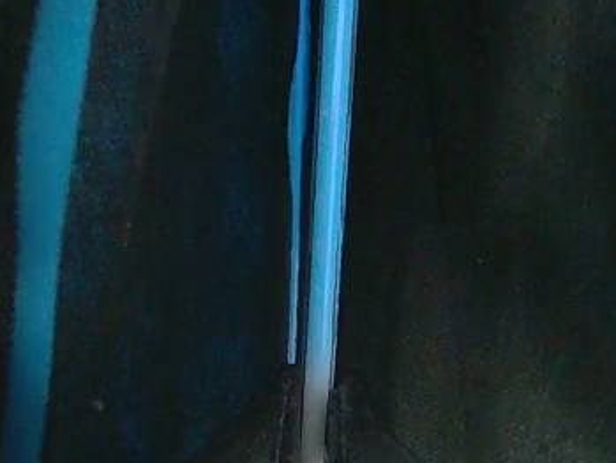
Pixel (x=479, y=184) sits 0.200 metres from the camera.
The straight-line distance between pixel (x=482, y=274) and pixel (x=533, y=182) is 0.029 metres.
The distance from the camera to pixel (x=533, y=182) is 0.192 metres.
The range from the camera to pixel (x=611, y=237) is 0.181 metres.
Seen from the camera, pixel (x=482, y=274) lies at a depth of 0.199 metres.
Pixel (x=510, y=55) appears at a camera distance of 0.192 metres.
